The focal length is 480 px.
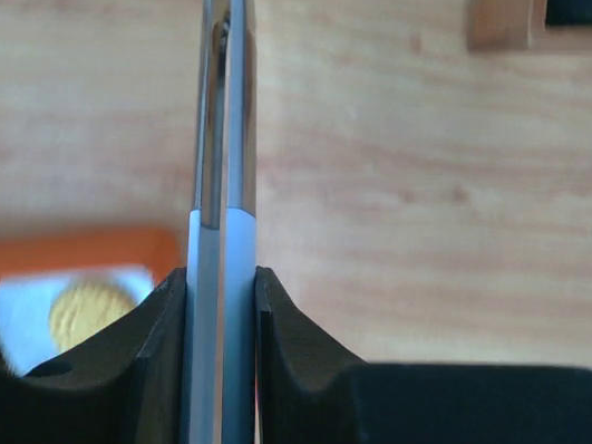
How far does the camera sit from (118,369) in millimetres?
70

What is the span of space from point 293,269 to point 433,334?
0.093m

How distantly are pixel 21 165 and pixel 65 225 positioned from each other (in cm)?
3.8

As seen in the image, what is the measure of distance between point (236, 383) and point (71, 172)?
0.175 meters

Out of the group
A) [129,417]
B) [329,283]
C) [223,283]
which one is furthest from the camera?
[329,283]

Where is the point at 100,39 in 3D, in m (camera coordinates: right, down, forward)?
(-0.095, -0.089, 0.223)

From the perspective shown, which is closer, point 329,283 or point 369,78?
point 369,78

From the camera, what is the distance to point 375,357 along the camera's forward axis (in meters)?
0.289

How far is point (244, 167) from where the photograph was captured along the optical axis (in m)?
0.131

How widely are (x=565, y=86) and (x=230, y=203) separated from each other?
221 millimetres

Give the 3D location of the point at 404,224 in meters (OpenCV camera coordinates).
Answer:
(0.058, 0.001, 0.271)

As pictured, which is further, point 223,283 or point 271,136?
point 271,136

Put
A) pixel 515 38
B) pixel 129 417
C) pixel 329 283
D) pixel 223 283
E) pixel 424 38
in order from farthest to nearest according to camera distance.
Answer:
pixel 329 283
pixel 424 38
pixel 515 38
pixel 223 283
pixel 129 417

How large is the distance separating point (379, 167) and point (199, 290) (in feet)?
0.545

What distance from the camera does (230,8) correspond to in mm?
142

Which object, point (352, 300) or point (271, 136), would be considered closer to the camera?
point (271, 136)

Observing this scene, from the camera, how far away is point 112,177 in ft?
0.788

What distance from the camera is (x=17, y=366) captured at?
241mm

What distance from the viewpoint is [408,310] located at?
28.5 cm

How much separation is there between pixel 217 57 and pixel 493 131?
0.178 meters

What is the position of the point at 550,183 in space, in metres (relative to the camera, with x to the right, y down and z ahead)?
(0.138, -0.021, 0.278)

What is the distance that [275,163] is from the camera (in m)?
0.251

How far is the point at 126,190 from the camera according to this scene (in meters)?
0.243
